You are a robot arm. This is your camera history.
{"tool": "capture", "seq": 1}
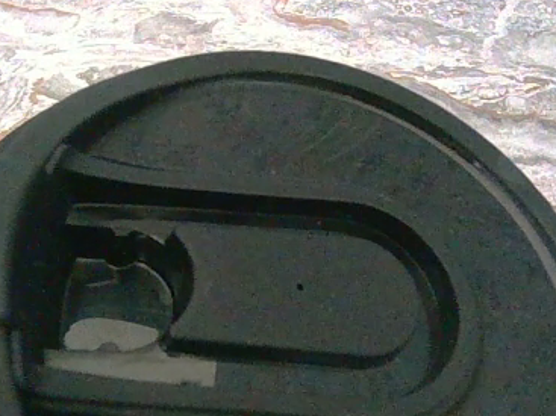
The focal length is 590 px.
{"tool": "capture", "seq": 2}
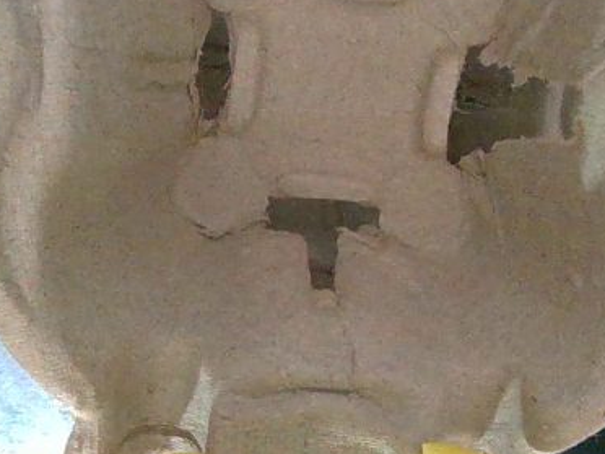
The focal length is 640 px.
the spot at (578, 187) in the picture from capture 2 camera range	9.0 cm.
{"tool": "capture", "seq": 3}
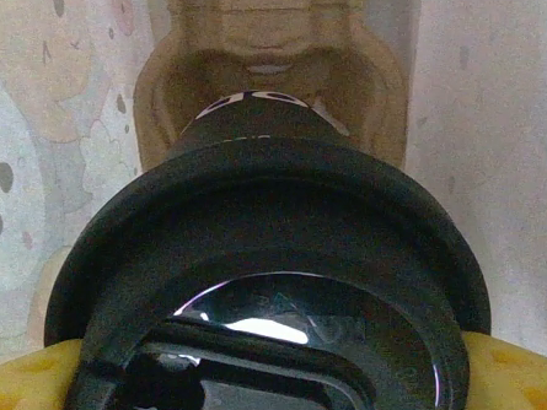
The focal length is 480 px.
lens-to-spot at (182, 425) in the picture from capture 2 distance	9.7 cm.
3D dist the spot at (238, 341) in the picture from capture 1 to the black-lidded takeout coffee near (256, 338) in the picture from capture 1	0.2 cm.
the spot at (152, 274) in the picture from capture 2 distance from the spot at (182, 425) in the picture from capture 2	2.4 cm.
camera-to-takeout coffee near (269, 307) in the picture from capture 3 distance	7.4 cm.
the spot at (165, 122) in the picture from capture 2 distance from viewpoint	9.8 cm.
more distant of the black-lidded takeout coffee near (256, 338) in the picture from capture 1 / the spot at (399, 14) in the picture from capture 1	The spot at (399, 14) in the picture from capture 1.
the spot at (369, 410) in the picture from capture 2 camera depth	9.0 cm.
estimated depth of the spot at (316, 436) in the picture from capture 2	8.9 cm.
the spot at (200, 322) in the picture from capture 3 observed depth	7.4 cm.
